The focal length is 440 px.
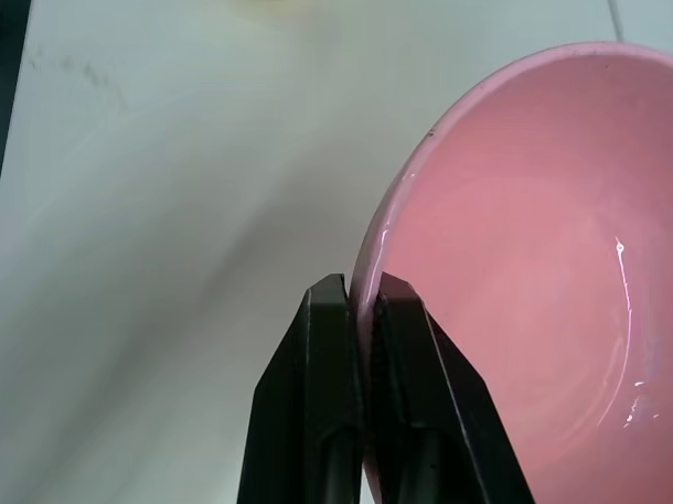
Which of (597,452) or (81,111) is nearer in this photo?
(597,452)

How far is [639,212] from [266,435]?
14.1cm

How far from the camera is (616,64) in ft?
0.30

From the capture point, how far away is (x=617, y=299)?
150mm

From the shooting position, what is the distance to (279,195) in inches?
8.78

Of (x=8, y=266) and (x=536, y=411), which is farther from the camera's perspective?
(x=8, y=266)

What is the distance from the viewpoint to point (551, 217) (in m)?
0.14

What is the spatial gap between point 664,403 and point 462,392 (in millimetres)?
130

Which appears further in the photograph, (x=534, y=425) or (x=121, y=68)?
(x=121, y=68)

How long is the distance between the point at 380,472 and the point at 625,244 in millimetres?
124

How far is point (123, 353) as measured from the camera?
0.630 ft

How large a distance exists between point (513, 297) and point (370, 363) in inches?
3.13

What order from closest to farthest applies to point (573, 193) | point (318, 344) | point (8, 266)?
point (318, 344)
point (573, 193)
point (8, 266)

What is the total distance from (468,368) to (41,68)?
236 millimetres

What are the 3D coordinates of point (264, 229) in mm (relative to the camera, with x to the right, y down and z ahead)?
(-36, -11, 216)

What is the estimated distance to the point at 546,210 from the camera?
13.7 centimetres

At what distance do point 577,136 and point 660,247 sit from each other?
5.6 cm

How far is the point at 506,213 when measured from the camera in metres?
0.13

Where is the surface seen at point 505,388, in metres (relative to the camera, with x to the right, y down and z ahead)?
(0.054, 0.044, 0.139)

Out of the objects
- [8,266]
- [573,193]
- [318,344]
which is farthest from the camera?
[8,266]

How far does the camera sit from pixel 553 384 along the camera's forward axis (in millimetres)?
145

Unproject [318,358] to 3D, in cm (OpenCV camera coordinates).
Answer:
(-0.3, 1.6, 6.4)

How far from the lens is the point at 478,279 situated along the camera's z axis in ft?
0.44
